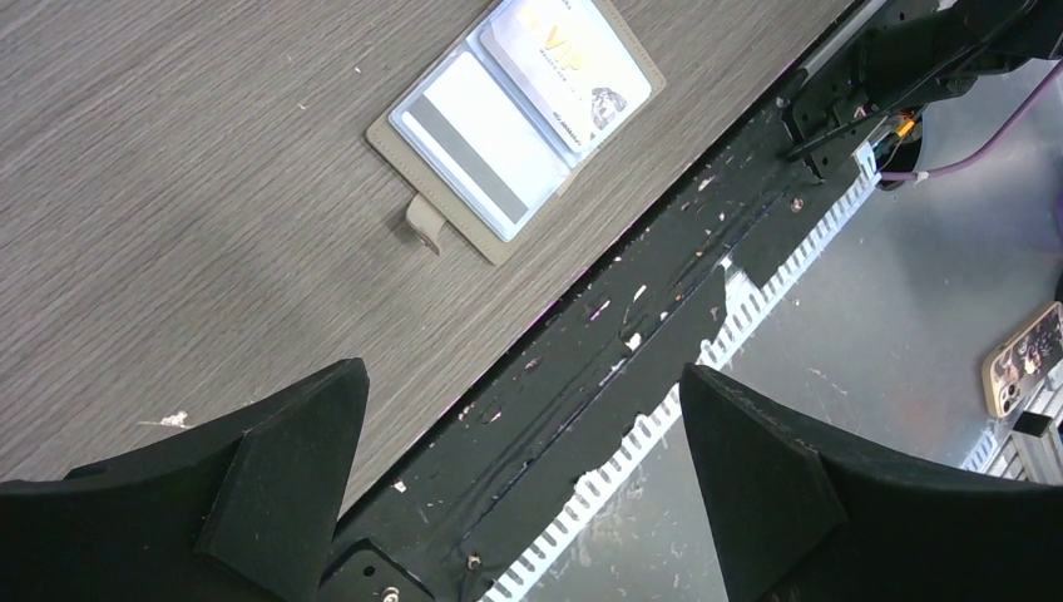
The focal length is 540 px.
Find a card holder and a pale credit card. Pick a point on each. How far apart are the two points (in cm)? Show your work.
Card holder: pixel (489, 162), depth ≈ 30.3 cm
Pale credit card: pixel (552, 43), depth ≈ 30.0 cm
Offset in the image plane ≈ 7.5 cm
Depth offset = 30.3 − 30.0 = 0.3 cm
Total distance = √(offset in the image plane² + depth offset²) = √(7.5² + 0.3²) = 7.5 cm
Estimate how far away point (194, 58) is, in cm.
24.8
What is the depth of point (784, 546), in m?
0.090
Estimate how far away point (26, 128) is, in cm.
22.6
